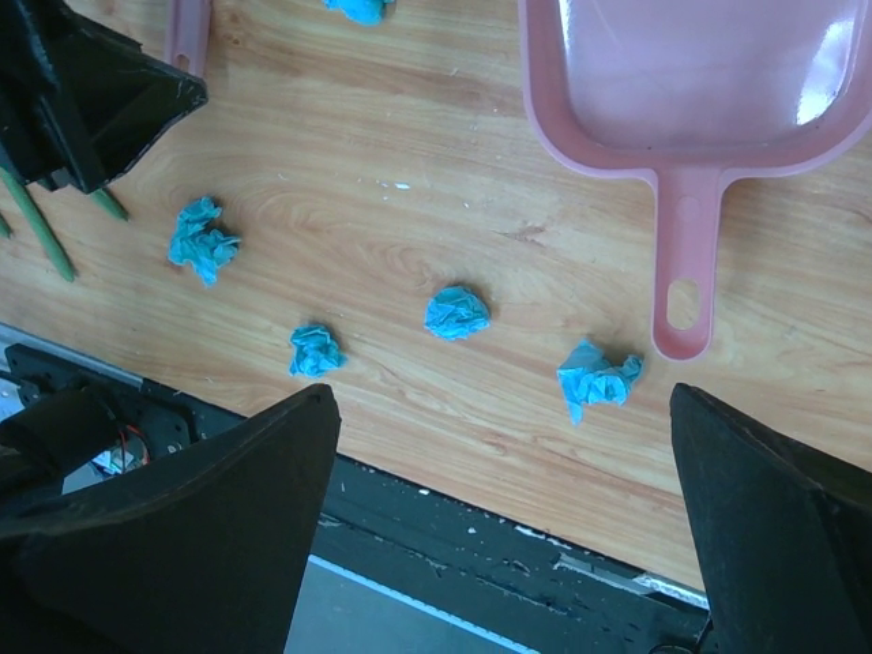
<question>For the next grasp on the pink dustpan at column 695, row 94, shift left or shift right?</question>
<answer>For the pink dustpan at column 695, row 94, it's right.</answer>
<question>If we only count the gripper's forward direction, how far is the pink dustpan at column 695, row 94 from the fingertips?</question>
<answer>15.6cm.</answer>
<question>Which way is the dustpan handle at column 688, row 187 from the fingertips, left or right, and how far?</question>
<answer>Probably 8.1cm to the right.</answer>
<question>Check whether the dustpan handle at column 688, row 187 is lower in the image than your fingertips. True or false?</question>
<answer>False.</answer>
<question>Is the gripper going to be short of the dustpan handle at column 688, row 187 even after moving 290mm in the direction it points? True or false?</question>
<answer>False.</answer>
